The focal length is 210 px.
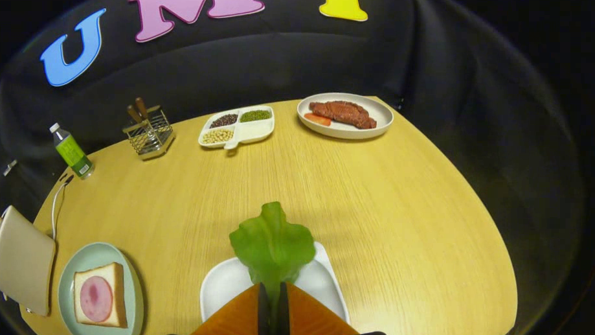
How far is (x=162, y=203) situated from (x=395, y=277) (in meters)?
0.338

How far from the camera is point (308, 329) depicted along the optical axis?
70 mm

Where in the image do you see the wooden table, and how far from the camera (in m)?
(373, 205), 0.253 m

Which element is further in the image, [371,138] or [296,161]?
[371,138]

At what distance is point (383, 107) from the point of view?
16.76 inches

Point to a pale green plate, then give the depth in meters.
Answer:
(131, 283), 0.142 meters

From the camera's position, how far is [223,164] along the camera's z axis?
0.348 metres

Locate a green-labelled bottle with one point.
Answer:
(71, 151)

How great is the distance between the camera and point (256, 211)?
25.8cm

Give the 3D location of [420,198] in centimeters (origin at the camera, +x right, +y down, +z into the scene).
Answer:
(17.2, 4.1, 25.7)

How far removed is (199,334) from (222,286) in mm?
126

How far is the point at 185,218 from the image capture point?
253 mm

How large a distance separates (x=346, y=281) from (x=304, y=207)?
0.117 meters

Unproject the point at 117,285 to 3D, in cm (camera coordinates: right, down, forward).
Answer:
(-21.5, 15.1, 14.4)

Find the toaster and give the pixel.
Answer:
[22,260]

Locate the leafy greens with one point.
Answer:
(273, 244)

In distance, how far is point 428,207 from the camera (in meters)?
0.244

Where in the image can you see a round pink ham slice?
(96,298)

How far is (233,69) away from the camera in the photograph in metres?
0.514

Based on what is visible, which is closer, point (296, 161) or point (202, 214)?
point (202, 214)

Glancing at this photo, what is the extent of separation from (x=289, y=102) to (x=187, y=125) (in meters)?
0.287

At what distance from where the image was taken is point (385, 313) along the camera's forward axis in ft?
0.452
